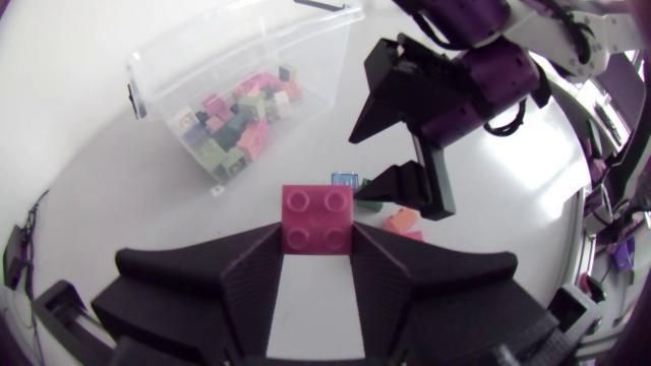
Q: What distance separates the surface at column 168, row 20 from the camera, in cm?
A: Approximately 37.1 centimetres.
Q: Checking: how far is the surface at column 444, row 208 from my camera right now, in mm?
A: The depth is 161 millimetres.
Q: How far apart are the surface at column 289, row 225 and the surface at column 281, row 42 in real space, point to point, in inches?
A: Somewhere around 6.7 inches.
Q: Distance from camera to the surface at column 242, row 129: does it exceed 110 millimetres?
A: yep
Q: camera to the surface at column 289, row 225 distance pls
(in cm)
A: Close to 9.8 centimetres.
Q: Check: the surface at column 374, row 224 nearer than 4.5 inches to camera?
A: nope
